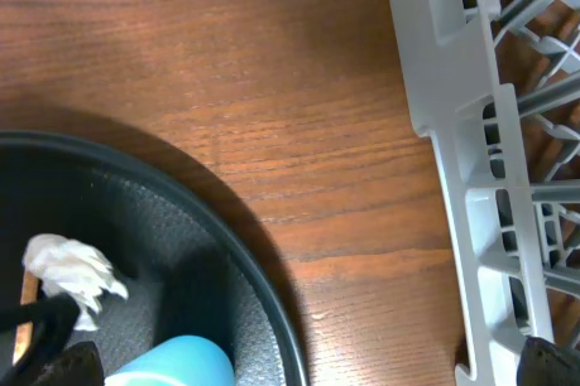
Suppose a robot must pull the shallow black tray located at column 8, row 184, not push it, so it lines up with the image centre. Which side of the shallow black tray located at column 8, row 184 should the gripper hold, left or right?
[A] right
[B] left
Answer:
[A]
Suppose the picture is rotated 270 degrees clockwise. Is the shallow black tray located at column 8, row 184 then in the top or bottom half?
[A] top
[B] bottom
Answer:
[B]
